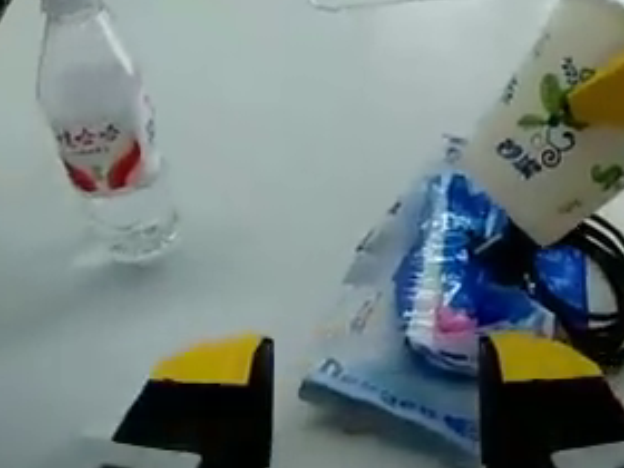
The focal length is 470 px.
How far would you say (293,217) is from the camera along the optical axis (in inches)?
11.85

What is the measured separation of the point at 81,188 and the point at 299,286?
13.0cm

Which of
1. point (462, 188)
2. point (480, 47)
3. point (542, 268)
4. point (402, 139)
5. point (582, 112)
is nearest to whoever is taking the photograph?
point (582, 112)

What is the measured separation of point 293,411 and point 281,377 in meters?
0.019

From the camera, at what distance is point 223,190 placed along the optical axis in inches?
12.47

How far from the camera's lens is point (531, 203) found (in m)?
0.146

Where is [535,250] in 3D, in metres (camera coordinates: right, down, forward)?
(0.124, 0.013, 0.244)

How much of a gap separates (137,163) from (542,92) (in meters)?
0.184

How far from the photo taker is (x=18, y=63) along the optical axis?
444 mm

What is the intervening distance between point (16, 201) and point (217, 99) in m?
0.192

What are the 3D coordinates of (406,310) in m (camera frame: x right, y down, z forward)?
(0.047, 0.040, 0.237)

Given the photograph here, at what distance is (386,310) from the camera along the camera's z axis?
242 millimetres

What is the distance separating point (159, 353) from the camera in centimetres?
23.8

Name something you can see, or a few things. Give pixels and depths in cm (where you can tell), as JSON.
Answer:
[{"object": "blue snack packet", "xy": [429, 310], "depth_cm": 23.5}, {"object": "capped water bottle", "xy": [108, 148]}, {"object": "white table", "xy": [275, 72], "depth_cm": 41.9}]

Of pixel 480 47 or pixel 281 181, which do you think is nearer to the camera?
pixel 281 181

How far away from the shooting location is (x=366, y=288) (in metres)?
0.252

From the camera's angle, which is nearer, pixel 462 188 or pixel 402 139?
pixel 462 188

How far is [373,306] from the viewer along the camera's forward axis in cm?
24.4
